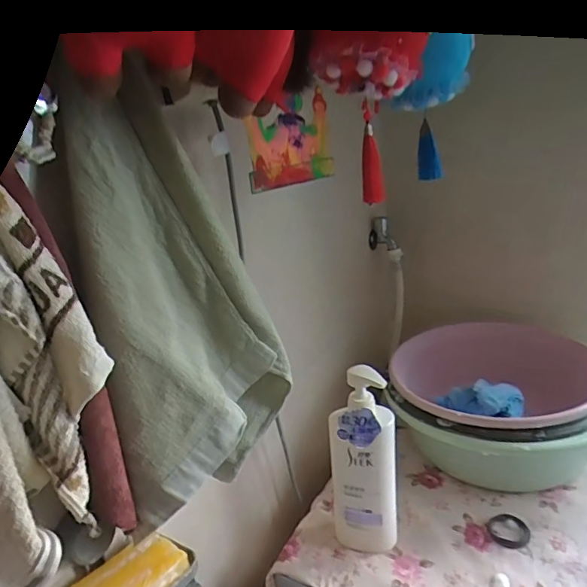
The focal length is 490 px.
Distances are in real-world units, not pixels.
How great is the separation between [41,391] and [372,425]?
39.2 centimetres

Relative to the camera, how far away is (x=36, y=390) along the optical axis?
38.8cm

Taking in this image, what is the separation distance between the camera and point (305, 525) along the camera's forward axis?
73.4 centimetres

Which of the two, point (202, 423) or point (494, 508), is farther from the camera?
point (494, 508)

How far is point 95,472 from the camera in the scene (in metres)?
0.426

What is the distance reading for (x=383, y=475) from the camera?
639 millimetres

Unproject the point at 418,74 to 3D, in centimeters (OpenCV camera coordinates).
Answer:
(12.6, -21.9, 48.9)

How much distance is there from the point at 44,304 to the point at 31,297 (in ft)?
0.034

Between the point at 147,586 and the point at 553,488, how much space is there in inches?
24.26

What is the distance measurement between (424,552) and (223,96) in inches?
24.94

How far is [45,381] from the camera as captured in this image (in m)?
0.387

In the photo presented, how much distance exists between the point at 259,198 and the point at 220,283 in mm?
264

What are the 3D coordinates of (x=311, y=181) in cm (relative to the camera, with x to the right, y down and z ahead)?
(3.0, -18.8, 82.2)

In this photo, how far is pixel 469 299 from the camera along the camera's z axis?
146.5 cm

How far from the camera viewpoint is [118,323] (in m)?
0.436

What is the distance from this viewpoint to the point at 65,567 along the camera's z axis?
1.638 ft

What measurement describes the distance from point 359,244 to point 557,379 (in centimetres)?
47.6

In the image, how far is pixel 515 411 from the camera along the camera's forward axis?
2.659 feet

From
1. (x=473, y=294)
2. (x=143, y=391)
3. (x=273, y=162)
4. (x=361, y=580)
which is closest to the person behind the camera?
(x=143, y=391)

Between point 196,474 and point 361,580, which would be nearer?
point 196,474

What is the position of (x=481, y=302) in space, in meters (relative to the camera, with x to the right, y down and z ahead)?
(0.553, 0.025, 1.438)

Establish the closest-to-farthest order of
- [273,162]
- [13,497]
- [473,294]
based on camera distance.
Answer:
[13,497], [273,162], [473,294]

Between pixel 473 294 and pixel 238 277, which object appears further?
pixel 473 294
